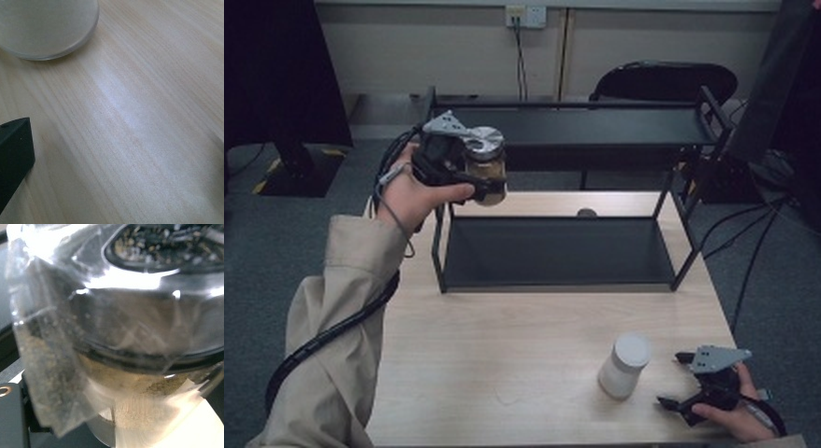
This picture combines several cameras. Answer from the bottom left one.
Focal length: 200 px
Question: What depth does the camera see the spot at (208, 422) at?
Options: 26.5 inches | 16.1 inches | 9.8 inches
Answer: 16.1 inches

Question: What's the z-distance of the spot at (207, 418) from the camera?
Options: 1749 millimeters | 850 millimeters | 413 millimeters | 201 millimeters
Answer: 413 millimeters

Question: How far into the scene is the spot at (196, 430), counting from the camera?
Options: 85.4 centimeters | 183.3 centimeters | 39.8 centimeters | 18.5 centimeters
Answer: 39.8 centimeters

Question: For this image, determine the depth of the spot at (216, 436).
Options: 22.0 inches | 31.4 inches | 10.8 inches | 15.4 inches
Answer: 15.4 inches

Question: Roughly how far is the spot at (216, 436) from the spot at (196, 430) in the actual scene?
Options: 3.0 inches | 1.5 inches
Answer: 1.5 inches

